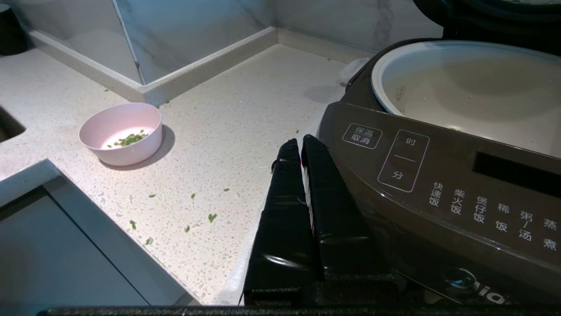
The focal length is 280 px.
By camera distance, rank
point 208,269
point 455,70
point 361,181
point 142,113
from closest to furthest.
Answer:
point 361,181
point 208,269
point 455,70
point 142,113

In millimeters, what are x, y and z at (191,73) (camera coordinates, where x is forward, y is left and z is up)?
(578, 188, 175)

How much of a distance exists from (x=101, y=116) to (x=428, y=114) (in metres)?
0.503

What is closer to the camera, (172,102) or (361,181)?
(361,181)

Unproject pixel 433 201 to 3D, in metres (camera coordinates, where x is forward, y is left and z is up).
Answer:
(0.146, -0.078, -0.022)

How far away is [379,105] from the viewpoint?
0.279 meters

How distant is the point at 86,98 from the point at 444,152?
0.643 meters

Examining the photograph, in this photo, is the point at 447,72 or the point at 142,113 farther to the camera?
the point at 142,113

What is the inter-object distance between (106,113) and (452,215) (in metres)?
0.501

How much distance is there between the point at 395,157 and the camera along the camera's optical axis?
0.170 metres

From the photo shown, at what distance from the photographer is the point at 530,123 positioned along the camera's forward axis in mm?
350

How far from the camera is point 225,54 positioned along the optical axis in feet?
2.084

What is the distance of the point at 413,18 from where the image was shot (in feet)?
1.847

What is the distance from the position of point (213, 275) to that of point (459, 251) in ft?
0.833

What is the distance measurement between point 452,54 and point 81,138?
52.0 cm

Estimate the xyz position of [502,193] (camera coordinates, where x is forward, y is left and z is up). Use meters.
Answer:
(0.148, -0.115, -0.018)

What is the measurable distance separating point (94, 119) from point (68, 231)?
255mm

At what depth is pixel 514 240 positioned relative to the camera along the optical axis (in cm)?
12.8

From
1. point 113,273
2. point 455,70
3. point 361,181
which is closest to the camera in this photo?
point 361,181

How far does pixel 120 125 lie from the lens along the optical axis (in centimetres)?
47.7

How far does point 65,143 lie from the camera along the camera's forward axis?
1.534 feet

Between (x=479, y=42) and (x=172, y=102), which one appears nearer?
(x=479, y=42)

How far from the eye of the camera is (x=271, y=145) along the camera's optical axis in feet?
1.532
